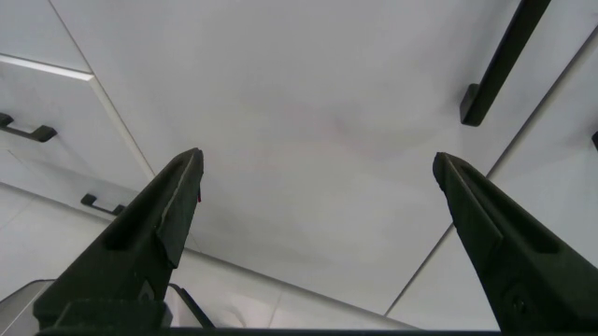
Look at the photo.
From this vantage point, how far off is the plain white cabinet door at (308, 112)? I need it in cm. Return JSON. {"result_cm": 28.3}
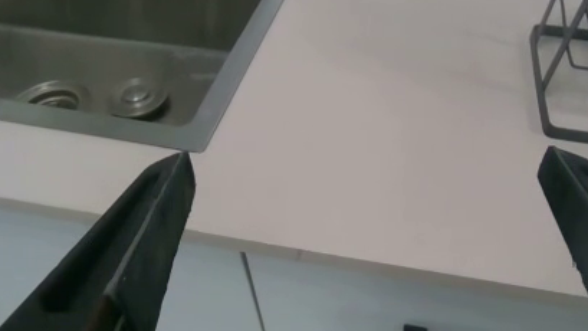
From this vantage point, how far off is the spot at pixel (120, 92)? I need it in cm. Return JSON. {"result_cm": 69.8}
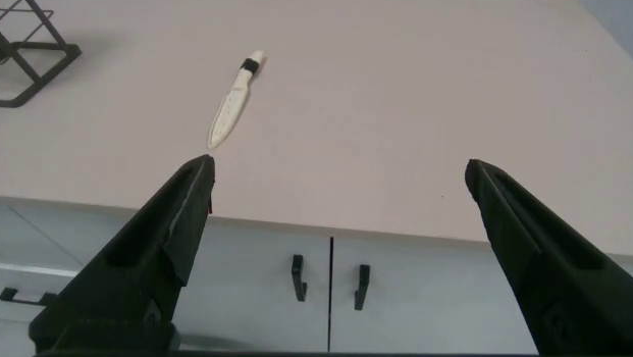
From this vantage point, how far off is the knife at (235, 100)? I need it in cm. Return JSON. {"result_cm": 42.9}
